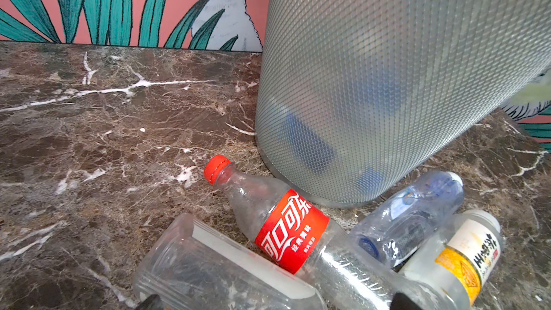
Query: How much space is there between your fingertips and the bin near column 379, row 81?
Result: approximately 0.15 meters
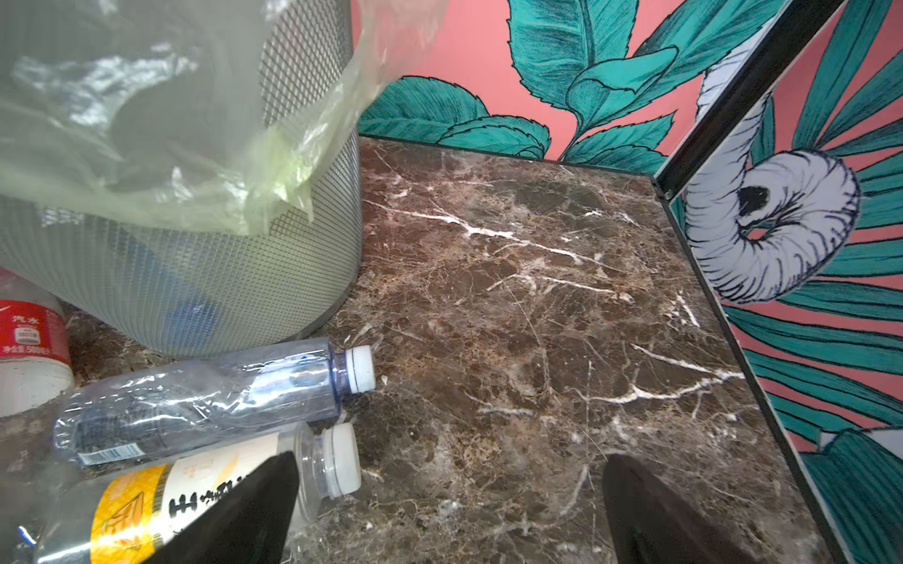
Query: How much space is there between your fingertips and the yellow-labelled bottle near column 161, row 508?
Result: approximately 0.17 meters
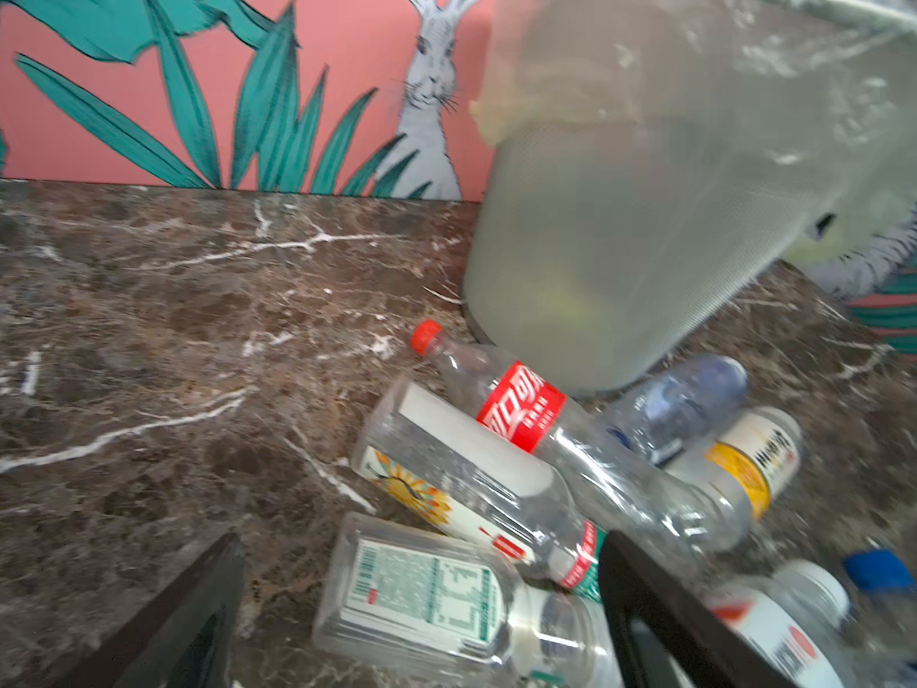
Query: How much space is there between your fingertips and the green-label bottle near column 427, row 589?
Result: approximately 0.12 meters
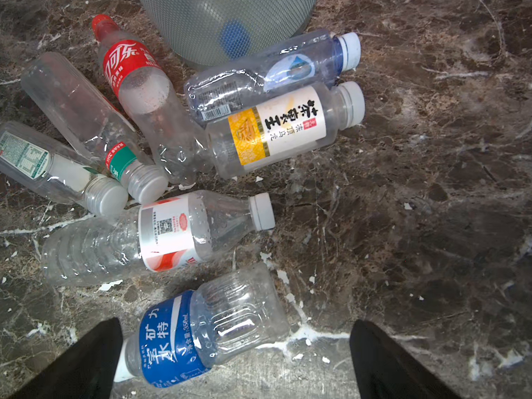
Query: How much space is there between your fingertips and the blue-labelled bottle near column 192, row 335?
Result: approximately 0.11 meters
